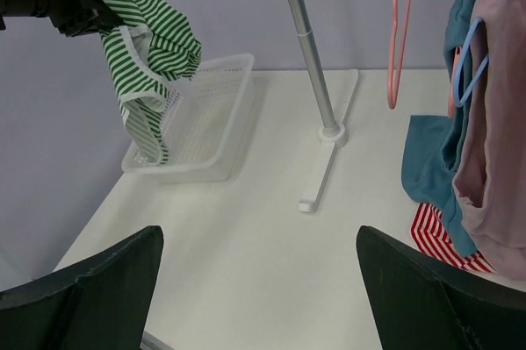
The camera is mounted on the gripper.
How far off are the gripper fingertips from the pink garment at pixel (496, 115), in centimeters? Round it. 26 centimeters
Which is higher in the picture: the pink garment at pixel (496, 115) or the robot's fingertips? the pink garment at pixel (496, 115)
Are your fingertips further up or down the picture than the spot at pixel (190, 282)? up
